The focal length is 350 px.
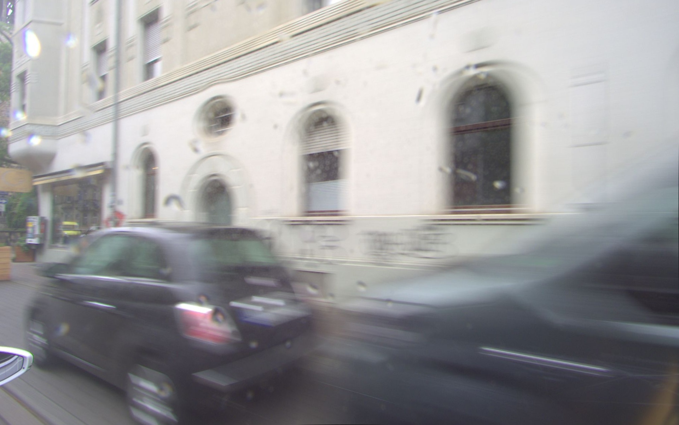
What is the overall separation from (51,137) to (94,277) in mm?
13960

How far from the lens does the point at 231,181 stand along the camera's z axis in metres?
8.00

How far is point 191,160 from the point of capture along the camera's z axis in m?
8.83

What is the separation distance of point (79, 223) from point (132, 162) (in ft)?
17.6

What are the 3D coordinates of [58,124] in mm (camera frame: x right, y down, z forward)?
(-10858, -3504, 13393)

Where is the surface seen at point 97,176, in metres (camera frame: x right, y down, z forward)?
(-8.17, -1.38, 11.70)

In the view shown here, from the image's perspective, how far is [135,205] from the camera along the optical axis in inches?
410

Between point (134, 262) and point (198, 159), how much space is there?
20.7 feet

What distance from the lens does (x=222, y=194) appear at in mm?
8525

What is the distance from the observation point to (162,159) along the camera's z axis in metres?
9.52

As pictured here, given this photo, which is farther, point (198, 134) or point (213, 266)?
point (198, 134)

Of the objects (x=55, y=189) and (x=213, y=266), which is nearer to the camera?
(x=213, y=266)

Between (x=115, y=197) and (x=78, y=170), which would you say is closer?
(x=115, y=197)

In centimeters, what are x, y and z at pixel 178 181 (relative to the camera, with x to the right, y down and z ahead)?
(-422, -95, 909)

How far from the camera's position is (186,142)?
8933 millimetres

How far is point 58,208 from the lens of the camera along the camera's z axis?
13.9 meters

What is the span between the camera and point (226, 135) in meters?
8.14

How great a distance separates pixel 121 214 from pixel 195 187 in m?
3.74

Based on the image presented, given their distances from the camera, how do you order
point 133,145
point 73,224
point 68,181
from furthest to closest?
point 73,224 > point 68,181 > point 133,145

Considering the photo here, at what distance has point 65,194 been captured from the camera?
14.1m

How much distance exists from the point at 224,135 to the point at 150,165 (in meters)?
3.95

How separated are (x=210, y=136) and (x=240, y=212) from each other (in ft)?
7.67

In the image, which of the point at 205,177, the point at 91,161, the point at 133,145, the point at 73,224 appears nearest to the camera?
the point at 205,177
